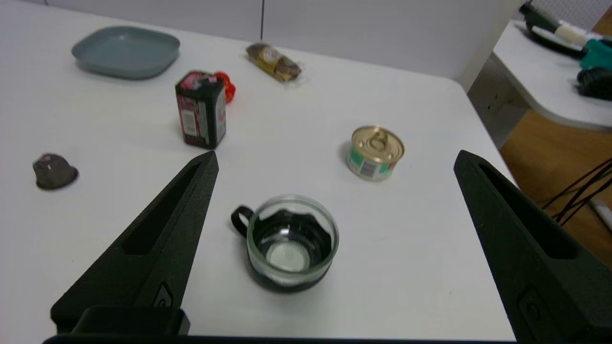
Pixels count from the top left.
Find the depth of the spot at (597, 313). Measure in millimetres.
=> 61 millimetres
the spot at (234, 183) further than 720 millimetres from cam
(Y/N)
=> N
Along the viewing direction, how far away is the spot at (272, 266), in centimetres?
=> 23.0 centimetres
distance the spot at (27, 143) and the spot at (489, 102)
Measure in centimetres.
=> 104.0 centimetres
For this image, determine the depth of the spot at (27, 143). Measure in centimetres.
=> 34.3 centimetres
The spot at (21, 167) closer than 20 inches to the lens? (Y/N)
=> Y
